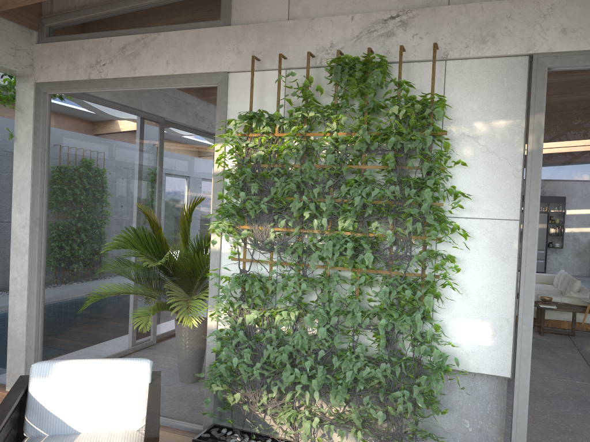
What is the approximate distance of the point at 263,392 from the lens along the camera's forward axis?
344 cm

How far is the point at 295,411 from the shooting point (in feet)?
10.9

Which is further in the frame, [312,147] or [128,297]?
[128,297]

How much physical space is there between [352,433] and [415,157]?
69.2 inches

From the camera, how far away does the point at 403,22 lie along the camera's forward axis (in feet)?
10.5

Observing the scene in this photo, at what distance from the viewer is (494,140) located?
10.0 ft

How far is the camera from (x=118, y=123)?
4062 mm

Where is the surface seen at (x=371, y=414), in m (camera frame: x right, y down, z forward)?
(0.46, 1.16, 3.06)

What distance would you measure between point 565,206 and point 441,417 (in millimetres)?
1507

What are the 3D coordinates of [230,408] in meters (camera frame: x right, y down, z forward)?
(-0.45, 1.31, 3.57)

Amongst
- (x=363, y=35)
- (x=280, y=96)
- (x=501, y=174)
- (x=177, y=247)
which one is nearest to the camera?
(x=501, y=174)

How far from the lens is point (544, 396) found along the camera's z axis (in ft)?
9.81

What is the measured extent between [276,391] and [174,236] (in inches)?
54.7

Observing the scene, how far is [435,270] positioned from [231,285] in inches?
52.1

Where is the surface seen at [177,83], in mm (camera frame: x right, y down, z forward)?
(-881, -1027, 3818)

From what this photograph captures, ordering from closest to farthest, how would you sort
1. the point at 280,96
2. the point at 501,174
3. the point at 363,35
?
the point at 501,174 → the point at 363,35 → the point at 280,96

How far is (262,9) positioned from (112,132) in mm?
1536

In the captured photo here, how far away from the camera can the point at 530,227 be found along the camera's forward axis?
9.76 ft

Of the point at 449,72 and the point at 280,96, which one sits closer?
the point at 449,72

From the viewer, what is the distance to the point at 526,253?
298cm

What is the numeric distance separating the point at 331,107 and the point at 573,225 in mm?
1582

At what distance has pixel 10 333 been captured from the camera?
4408mm

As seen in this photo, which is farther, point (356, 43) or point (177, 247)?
point (177, 247)
